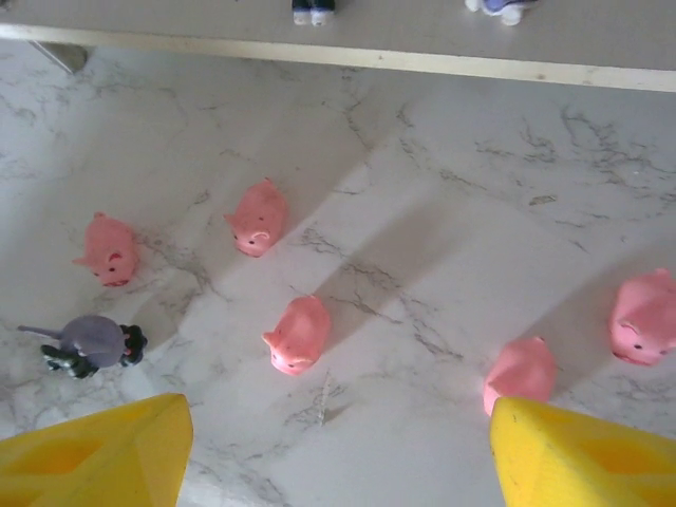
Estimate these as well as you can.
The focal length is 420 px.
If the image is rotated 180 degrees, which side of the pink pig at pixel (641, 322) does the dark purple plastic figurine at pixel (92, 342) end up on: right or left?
Right.

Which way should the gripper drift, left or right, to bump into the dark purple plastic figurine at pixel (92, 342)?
Left.

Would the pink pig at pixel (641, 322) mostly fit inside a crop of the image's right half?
Yes.

